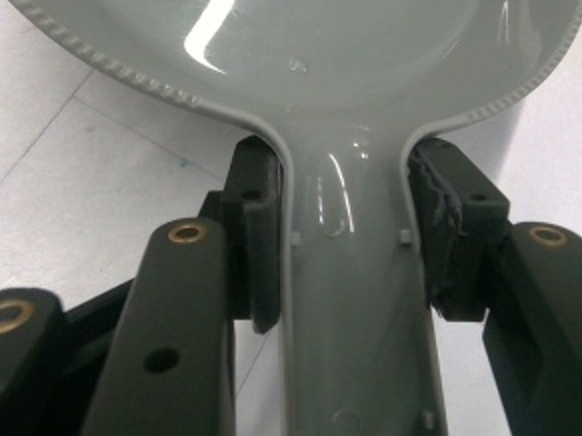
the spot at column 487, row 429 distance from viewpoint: 131 mm
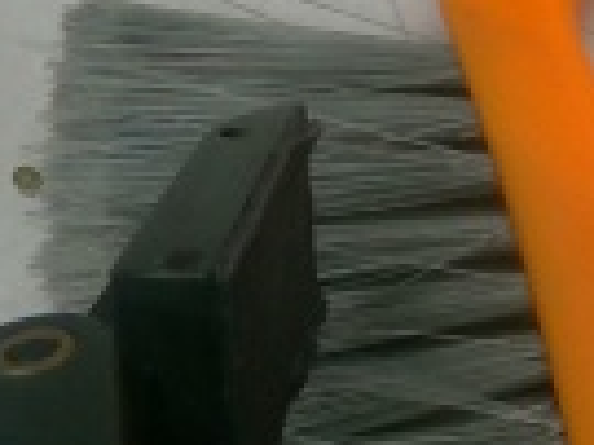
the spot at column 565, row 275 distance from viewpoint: 96 mm
